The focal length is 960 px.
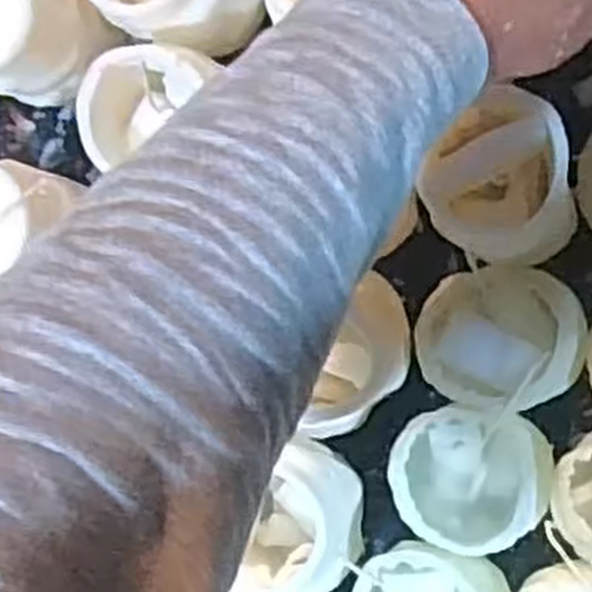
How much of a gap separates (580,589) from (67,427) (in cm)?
28.9

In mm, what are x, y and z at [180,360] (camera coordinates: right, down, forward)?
(-28, 17, 243)

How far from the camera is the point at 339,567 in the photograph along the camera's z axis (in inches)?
17.66

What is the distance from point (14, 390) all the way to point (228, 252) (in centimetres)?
6.4

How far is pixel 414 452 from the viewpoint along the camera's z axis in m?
0.452

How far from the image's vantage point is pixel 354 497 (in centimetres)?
46.7

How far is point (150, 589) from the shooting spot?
9.35 inches

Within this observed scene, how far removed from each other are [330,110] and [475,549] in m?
0.245

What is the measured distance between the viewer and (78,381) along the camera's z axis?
23.1 cm

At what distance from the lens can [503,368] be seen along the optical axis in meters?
0.439

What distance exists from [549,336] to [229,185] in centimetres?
22.1

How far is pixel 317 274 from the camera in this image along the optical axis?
275mm

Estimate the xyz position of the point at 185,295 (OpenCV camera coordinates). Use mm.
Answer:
(-27, 0, 247)

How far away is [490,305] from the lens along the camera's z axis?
0.448m

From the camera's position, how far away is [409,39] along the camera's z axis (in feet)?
0.962

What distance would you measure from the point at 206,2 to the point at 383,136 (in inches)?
8.21

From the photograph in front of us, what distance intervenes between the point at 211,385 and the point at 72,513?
0.047 metres

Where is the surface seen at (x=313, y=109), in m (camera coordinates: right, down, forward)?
(0.006, -0.051, 0.278)
